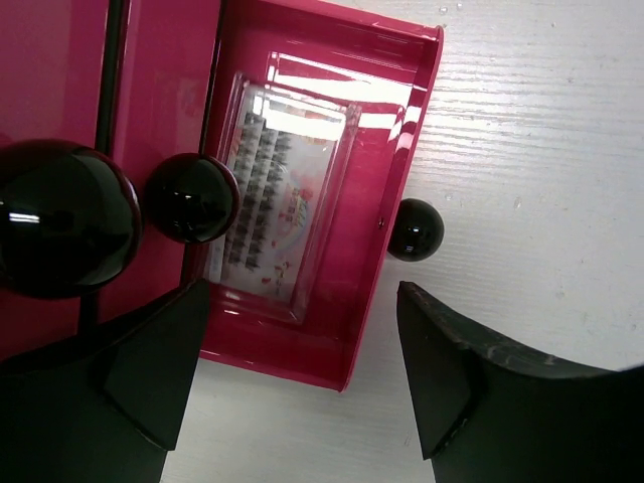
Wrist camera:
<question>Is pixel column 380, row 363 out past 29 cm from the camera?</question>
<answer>No.</answer>
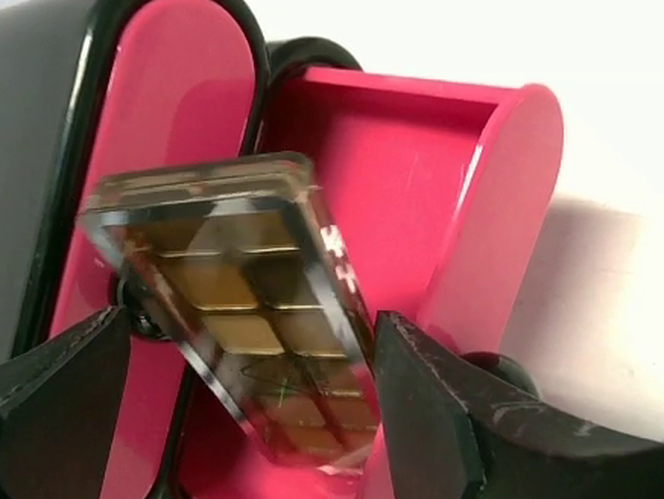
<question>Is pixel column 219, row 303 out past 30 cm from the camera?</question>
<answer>No.</answer>
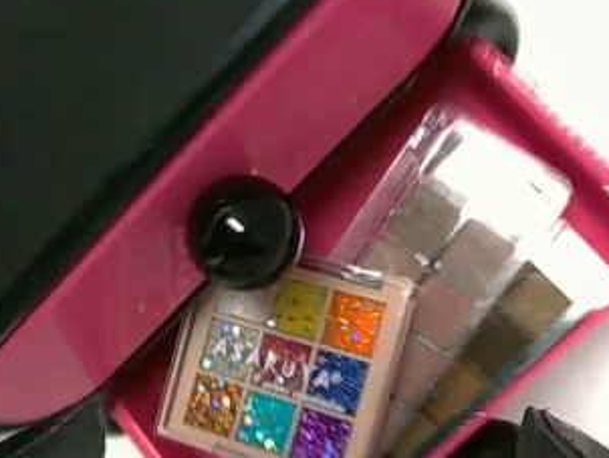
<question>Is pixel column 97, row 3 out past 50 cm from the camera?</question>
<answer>No.</answer>
